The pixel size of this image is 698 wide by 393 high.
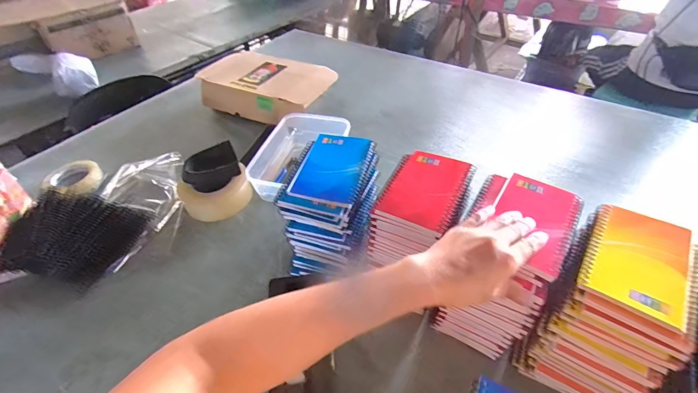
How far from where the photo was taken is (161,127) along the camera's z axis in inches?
41.64

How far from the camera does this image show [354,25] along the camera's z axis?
95.75 inches

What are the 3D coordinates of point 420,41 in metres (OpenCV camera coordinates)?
(0.344, -0.742, 1.657)

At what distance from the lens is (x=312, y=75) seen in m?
0.942

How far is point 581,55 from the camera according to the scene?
6.337ft

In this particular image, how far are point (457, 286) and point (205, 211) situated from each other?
0.530 meters

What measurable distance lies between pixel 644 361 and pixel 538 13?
1.887 metres

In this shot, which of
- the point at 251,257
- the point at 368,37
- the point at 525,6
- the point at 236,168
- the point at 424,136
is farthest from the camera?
the point at 368,37

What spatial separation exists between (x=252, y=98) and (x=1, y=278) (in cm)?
61.0

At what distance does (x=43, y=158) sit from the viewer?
898 millimetres

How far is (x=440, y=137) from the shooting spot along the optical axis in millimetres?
835

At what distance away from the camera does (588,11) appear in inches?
62.64

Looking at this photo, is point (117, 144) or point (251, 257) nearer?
point (251, 257)

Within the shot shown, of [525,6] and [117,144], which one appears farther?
[525,6]

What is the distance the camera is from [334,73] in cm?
94.2

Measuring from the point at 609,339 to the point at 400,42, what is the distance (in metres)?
1.636

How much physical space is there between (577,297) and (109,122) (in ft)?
3.774

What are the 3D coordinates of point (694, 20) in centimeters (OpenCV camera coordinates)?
(122.6, -62.5, 123.0)

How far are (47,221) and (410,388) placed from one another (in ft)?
2.217

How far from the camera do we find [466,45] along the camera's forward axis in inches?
76.91

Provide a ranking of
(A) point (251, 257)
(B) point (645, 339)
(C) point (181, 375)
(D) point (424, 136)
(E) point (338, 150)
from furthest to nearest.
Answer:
(D) point (424, 136), (A) point (251, 257), (E) point (338, 150), (B) point (645, 339), (C) point (181, 375)

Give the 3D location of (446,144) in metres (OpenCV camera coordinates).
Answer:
(0.230, -0.122, 0.821)

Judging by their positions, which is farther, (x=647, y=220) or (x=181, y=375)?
(x=647, y=220)
